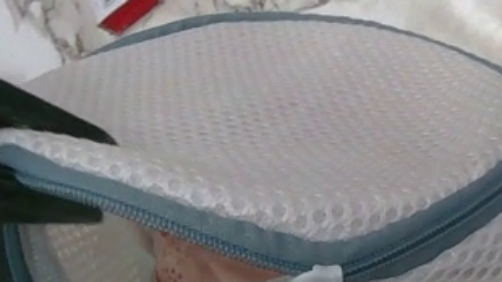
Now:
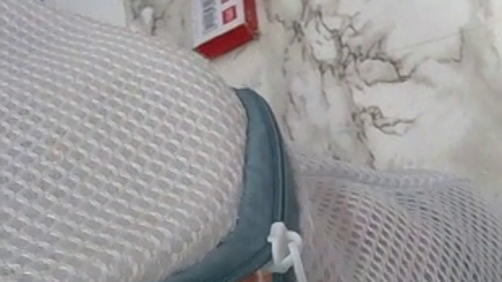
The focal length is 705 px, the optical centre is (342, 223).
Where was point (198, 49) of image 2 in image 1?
[103, 24]
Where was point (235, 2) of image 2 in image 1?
out of view
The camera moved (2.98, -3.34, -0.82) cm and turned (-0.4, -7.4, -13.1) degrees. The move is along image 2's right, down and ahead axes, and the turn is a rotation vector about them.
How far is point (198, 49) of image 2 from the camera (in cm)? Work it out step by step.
Same point in image 1: (103, 24)
Lens distortion: small
Corrected for the turn = (103, 24) rotated by (0.4, 7.4, 13.1) degrees = (249, -13)
Shift in y = -13 - 49 = -62 px
Pixels from centre = -13 - 223 = -236 px
Depth = (focal length · move down - pixels from centre · move ahead) / shift = (705 · (-3.34) - (-236) · (-0.82)) / (-62) = (-2354.7 - 193.52) / (-62) = -2548.22 / (-62) = 41.1 cm
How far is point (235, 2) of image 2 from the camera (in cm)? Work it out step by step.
Same point in image 1: out of view, so can't triangulate
Depth ≈ 39.9 cm
